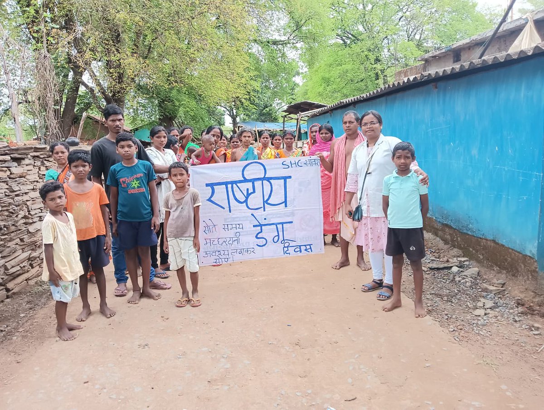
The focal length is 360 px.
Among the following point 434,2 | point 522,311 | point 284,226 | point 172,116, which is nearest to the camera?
point 522,311

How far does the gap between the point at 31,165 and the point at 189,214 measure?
2.58 meters

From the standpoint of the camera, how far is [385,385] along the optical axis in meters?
2.32

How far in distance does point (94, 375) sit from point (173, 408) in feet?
2.36

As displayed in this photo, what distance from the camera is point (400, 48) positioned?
68.8 ft

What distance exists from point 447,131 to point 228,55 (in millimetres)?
11372

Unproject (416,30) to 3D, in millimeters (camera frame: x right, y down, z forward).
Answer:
(9489, -11434, 23672)

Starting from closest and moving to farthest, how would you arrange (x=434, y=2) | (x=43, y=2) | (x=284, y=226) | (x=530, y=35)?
(x=284, y=226)
(x=530, y=35)
(x=43, y=2)
(x=434, y=2)

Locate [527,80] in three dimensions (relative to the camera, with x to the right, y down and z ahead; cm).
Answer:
(263, -128, 371)

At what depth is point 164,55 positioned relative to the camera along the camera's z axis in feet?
43.4

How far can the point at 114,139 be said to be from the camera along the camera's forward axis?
3766mm

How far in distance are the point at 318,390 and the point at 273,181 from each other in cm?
239

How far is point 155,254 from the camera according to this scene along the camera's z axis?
14.6 ft

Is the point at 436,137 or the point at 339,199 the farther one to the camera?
the point at 436,137

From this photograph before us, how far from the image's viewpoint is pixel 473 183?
4.64 metres

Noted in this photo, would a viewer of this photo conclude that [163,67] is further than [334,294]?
Yes

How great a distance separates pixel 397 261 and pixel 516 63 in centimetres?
257

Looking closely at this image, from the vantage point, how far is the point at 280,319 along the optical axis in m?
3.26

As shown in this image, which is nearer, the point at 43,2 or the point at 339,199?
the point at 339,199

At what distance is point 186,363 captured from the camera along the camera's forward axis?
2.60m

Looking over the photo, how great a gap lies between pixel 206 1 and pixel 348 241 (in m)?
11.6

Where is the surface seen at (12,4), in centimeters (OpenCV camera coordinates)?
(-791, -610, 1103)

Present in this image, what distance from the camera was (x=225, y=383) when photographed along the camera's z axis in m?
2.37
